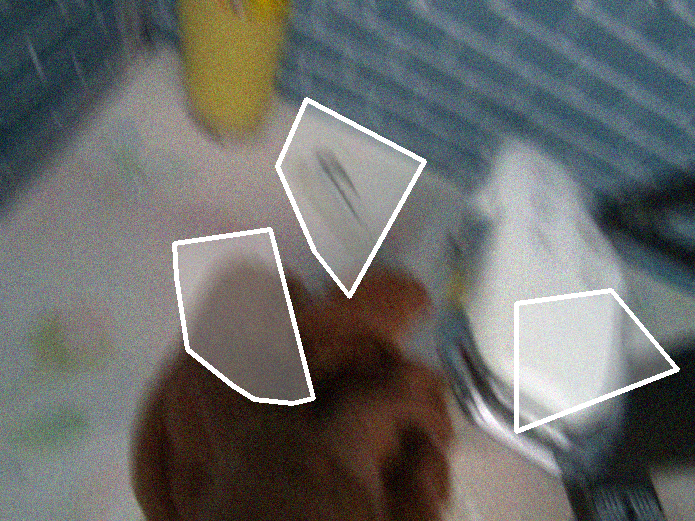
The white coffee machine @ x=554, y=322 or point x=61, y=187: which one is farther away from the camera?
point x=61, y=187
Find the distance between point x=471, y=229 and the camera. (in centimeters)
18.1 cm
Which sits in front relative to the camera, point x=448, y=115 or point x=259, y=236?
point x=259, y=236
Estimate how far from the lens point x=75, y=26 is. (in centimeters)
44.7 cm
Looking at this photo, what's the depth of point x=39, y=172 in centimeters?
35.4 cm
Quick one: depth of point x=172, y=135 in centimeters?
43.3 cm
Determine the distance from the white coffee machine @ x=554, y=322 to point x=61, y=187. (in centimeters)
44.3 cm
